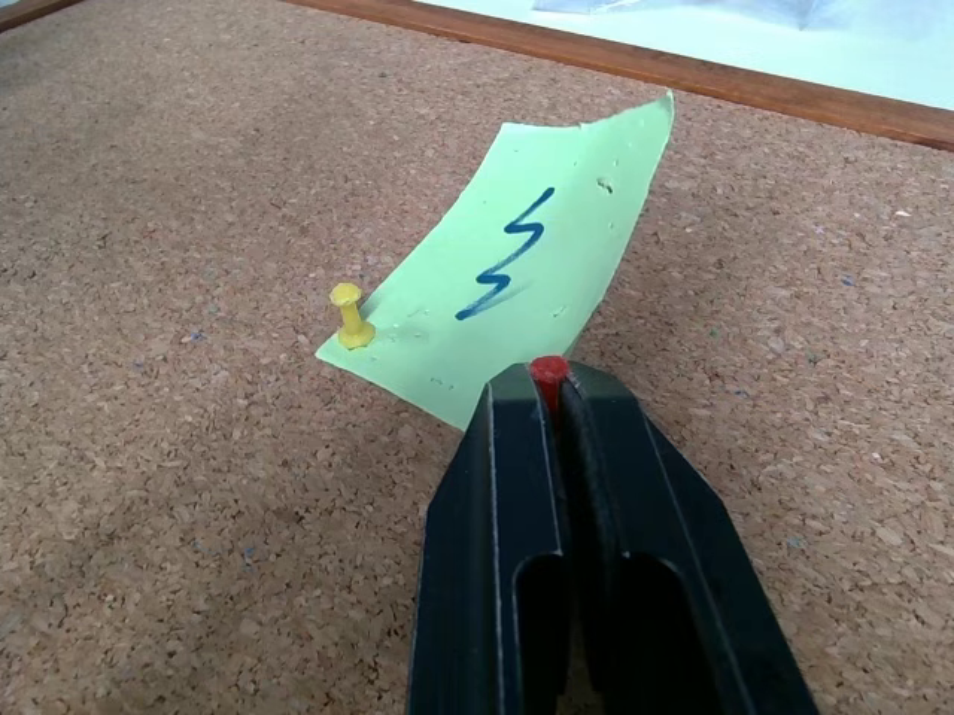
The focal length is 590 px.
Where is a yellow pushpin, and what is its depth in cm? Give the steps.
Pixel: (349, 315)
Opposite edges: (347, 282), (358, 348)
Size in the image = sqrt((358 - 347)^2 + (348 - 282)^2) = 67 px
Physical size ≈ 1.5 cm
Depth = focal length * physical size / size in the image = 590 * 1.5 / 67 = 13.2 cm
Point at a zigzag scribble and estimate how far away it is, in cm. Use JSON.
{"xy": [504, 279], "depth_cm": 13.9}
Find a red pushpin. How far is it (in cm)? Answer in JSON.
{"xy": [550, 370], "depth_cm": 9.7}
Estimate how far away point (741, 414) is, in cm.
11.3
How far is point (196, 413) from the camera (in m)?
0.116
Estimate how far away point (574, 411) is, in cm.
8.4
